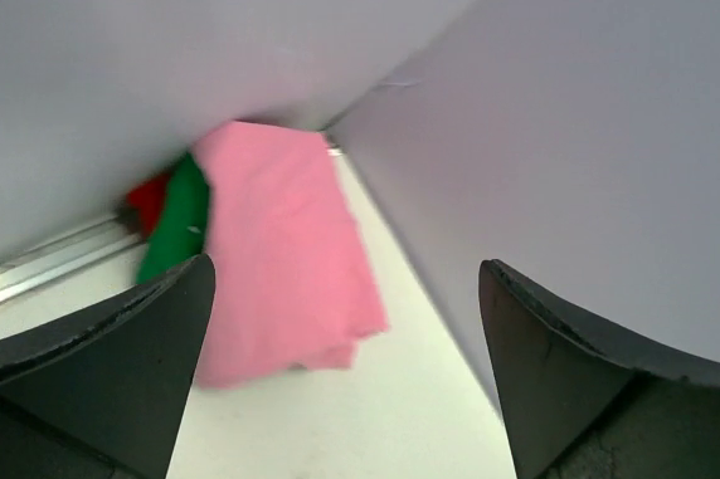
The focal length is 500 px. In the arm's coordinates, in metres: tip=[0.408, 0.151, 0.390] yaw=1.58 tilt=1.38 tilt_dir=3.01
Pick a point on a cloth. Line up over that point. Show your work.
Cloth: at (296, 301)
Where the gripper would land: (110, 378)
Offset right in the image ~ 0.126 m
Offset up in the image ~ 0.069 m
Image right, in the arm's axes = (cos(yaw), sin(yaw)) = (cos(1.58), sin(1.58)) = (-0.009, 1.000)
Image up, in the arm's axes = (-sin(yaw), cos(yaw)) = (-1.000, -0.009)
Move = offset right * image right + offset up * image up = 0.126 * (-0.009, 1.000) + 0.069 * (-1.000, -0.009) = (-0.070, 0.125) m
Goal = tip + move = (0.408, 0.151) + (-0.070, 0.125) = (0.338, 0.276) m
Length of the move = sqrt((-0.070)**2 + 0.125**2) = 0.143 m
Lined up to begin with (within 0.02 m)? 0.143 >= 0.02, so no
